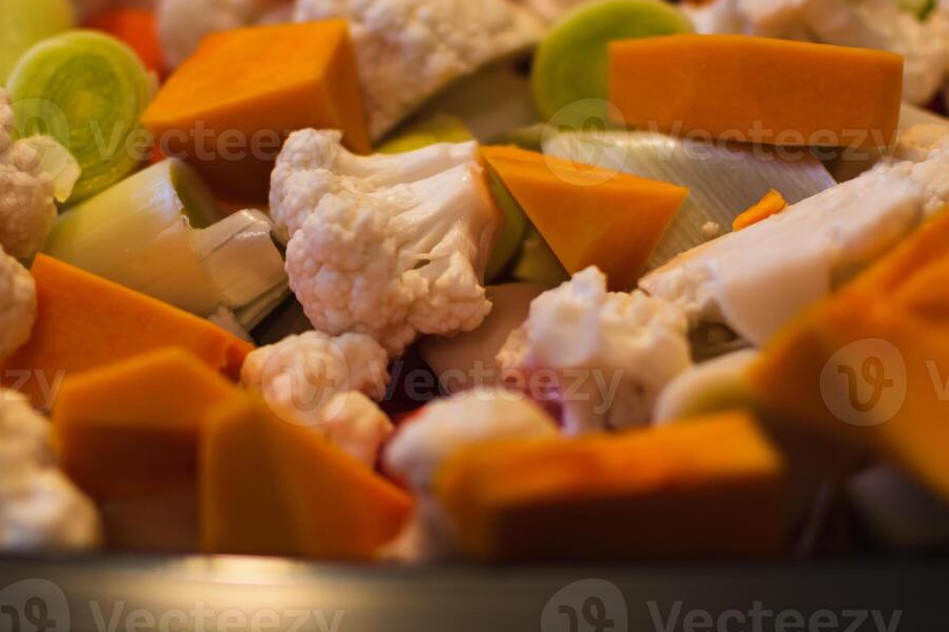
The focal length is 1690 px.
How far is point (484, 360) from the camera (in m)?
0.294
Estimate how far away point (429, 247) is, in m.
0.295
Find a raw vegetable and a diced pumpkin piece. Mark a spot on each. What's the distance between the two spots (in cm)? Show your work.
Raw vegetable: at (932, 343), depth ~ 23.9 cm
Diced pumpkin piece: at (621, 494), depth ~ 22.7 cm
Offset in the image plane ~ 4.9 cm
Depth offset = 23.9 - 22.7 = 1.2 cm
Straight-line distance = sqrt(offset in the image plane**2 + depth offset**2) = sqrt(4.9**2 + 1.2**2) = 5.0 cm
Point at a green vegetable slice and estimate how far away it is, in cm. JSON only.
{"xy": [85, 102], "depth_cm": 32.0}
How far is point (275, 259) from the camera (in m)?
0.301
